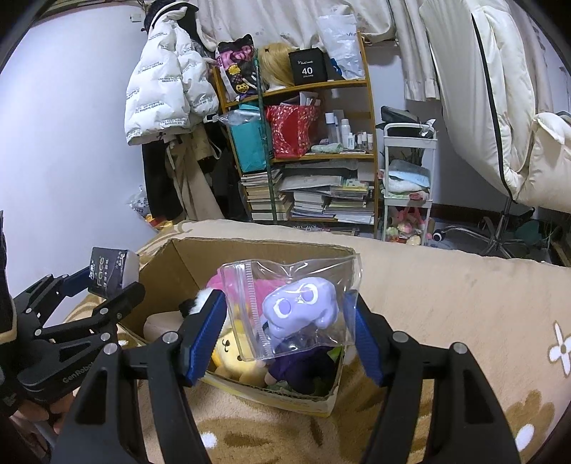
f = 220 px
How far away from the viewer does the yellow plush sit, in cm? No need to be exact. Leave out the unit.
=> 20
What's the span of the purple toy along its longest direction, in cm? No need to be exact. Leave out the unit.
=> 4
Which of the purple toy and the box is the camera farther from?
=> box
